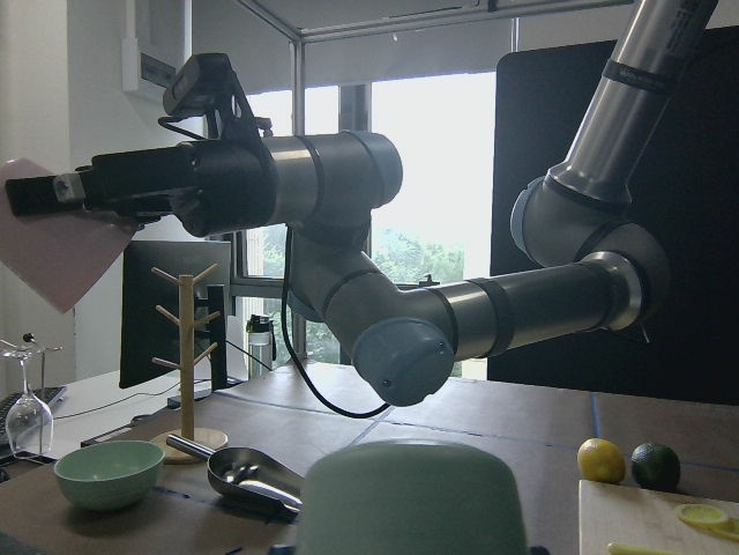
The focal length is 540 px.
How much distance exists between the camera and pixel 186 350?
890mm

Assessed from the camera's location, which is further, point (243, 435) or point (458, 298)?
point (243, 435)

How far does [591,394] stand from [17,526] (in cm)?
114.0

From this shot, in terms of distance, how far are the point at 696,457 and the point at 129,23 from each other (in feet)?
9.342

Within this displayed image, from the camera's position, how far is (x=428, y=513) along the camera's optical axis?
116 millimetres

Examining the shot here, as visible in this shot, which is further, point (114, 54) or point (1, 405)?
point (114, 54)

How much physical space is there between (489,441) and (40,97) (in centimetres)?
240.4

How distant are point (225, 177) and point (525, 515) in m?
0.583

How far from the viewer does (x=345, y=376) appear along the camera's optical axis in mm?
1410

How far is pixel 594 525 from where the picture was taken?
0.642m

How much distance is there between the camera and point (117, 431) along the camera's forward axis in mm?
1070

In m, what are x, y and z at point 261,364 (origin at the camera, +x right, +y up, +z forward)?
(-0.313, -0.242, 1.548)

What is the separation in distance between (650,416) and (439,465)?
3.836 ft

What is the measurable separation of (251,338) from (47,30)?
1.790 meters

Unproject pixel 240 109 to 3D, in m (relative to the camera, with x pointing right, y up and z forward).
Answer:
(-0.098, 0.130, 0.409)

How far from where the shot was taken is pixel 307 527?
0.420ft

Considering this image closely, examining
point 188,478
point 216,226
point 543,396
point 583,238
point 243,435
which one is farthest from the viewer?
point 543,396

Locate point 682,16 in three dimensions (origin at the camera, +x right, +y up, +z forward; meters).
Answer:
(0.329, 0.278, 0.562)

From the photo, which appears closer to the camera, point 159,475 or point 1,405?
point 159,475

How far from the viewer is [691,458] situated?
2.938 feet

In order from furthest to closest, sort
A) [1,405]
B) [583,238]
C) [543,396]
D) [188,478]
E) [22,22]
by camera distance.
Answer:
[22,22]
[1,405]
[543,396]
[188,478]
[583,238]

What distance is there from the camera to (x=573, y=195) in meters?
0.644

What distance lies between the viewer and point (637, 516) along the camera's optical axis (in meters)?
0.664
